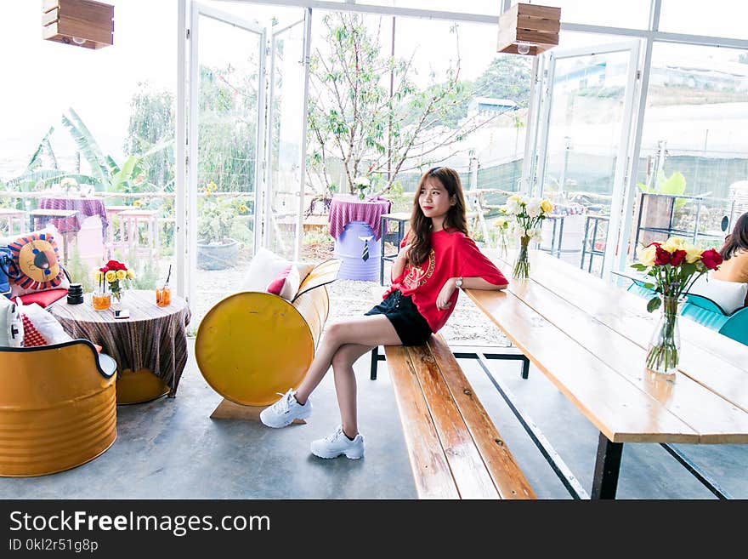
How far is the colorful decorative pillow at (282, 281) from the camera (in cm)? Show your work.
Opposite edges: (294, 264), (281, 297)
Actual span: about 18.3 cm
Span in pixels = sqrt((294 - 281)^2 + (297 - 264)^2) = 35 px
Focal length: about 640 px
Distance = focal length * actual span / span in pixels = 640 * 18.3 / 35 = 334.6 cm
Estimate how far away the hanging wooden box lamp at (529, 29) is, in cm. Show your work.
Opposite edges: (497, 29), (560, 29)
Actual span: about 33.5 cm
Span in pixels = 560 - 497 = 63 px
Distance = focal length * actual span / span in pixels = 640 * 33.5 / 63 = 340.3 cm
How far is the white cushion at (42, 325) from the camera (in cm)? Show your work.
Opposite edges: (23, 339), (73, 339)
Actual span: about 21.4 cm
Span in pixels = 73 - 23 = 50 px
Distance = focal length * actual span / span in pixels = 640 * 21.4 / 50 = 273.9 cm
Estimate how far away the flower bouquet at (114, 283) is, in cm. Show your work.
Opposite edges: (115, 259), (115, 303)
Actual span: about 23.1 cm
Span in pixels = 303 - 259 = 44 px
Distance = focal length * actual span / span in pixels = 640 * 23.1 / 44 = 336.0 cm
